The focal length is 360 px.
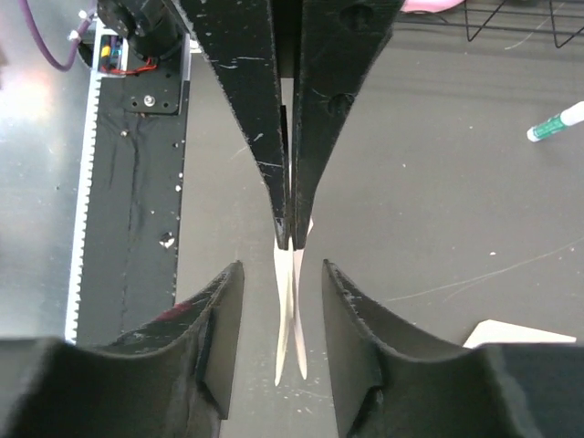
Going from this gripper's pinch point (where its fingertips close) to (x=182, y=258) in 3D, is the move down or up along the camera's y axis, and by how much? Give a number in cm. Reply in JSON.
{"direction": "down", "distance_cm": 2.6}

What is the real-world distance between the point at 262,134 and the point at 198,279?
0.356 m

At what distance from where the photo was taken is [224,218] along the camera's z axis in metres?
0.453

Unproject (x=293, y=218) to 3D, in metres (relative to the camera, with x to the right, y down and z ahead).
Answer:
(0.001, -0.001, 0.150)

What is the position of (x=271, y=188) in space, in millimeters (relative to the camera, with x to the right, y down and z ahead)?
(-8, -13, 138)

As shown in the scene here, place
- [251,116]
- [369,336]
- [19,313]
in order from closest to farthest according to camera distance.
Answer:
[369,336] → [251,116] → [19,313]

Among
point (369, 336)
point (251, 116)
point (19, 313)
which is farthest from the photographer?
point (19, 313)

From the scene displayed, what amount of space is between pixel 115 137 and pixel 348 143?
11.78 inches

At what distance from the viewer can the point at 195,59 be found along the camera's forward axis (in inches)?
18.63

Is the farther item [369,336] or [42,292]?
[42,292]

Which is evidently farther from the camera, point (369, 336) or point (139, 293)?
point (139, 293)

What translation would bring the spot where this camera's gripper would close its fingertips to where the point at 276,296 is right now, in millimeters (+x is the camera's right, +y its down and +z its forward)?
(-15, 72, 296)

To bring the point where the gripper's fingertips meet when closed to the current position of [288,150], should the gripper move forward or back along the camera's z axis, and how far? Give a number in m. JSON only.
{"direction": "back", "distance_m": 0.019}

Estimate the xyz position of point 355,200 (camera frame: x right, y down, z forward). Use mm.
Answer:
(82, -28, 460)

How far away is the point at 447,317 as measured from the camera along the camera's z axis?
44.8 centimetres

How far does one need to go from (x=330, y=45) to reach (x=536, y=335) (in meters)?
0.505

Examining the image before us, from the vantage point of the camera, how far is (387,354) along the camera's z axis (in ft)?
0.210

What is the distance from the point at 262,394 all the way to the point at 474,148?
0.417 metres

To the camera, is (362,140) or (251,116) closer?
(251,116)

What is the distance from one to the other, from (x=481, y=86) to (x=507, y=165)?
0.374ft

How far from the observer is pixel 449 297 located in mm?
451

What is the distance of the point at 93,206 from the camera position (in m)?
0.444

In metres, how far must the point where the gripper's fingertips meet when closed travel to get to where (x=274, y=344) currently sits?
0.318

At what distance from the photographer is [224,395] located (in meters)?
0.108

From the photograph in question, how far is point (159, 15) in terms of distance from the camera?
37.6 centimetres

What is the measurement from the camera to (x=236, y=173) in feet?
1.506

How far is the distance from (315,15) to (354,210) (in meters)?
0.387
